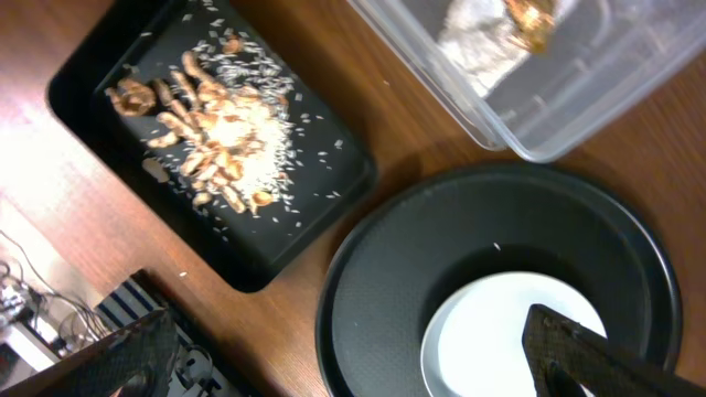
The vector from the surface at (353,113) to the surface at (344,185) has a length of seven centimetres.
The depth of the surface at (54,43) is thirty-five centimetres.
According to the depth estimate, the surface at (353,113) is thirty-five centimetres from the camera.
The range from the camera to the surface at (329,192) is thirty-six centimetres.
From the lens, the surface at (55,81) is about thirty-two centimetres away.
